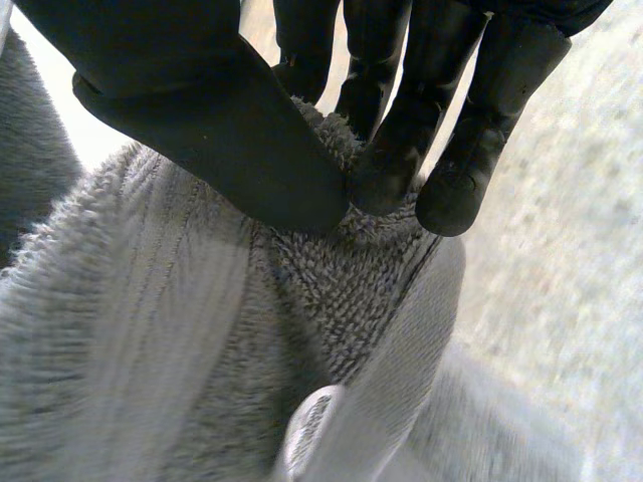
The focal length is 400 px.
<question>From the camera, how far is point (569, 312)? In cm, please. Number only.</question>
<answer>50.8</answer>
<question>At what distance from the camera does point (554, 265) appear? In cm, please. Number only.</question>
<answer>52.2</answer>
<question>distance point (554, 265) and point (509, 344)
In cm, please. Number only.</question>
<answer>12.2</answer>
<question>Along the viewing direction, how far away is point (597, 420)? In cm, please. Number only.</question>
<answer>48.3</answer>
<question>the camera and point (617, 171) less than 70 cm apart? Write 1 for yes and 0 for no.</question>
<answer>1</answer>
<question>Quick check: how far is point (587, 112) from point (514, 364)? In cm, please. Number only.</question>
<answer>34.9</answer>
